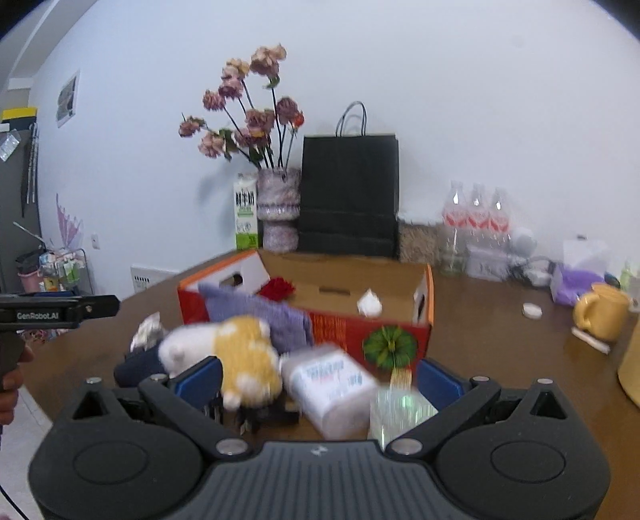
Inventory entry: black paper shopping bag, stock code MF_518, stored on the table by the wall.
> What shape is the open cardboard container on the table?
It is a rectangular box.
> Find the distance between the red flower at (278,289) and the camera. Measure in cm.
about 49.8 cm
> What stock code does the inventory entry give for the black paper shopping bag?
Stock code MF_518
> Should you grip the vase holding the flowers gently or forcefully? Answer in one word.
Gently
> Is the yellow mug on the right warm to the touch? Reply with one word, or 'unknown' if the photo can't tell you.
Unknown
> Work out whether the white tissue pack at (331,384) or the purple knitted cloth at (260,312) is the more distant one.
the purple knitted cloth
